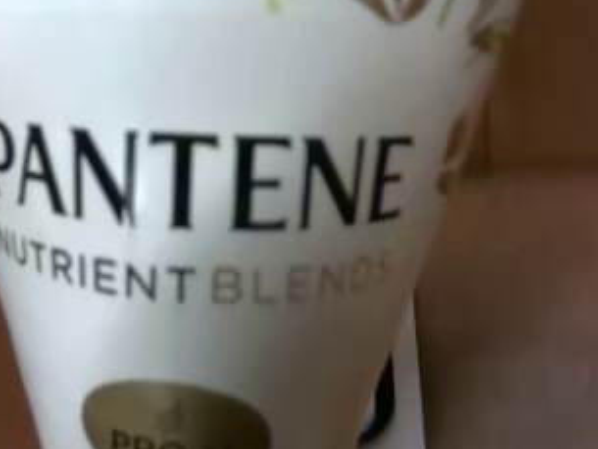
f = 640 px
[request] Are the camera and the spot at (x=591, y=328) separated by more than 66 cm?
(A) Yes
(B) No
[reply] B
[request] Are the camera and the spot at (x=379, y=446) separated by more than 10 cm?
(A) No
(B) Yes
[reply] B
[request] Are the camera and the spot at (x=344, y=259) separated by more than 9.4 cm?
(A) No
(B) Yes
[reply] A
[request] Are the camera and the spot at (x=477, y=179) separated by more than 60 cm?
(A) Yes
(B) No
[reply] B
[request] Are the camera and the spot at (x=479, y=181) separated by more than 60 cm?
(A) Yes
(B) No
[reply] B
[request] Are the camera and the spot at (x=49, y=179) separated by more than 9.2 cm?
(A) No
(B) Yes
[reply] A
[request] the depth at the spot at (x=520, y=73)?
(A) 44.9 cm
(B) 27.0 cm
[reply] B
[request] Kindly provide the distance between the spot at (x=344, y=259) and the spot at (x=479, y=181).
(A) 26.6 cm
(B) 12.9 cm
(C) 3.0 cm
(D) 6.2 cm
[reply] A
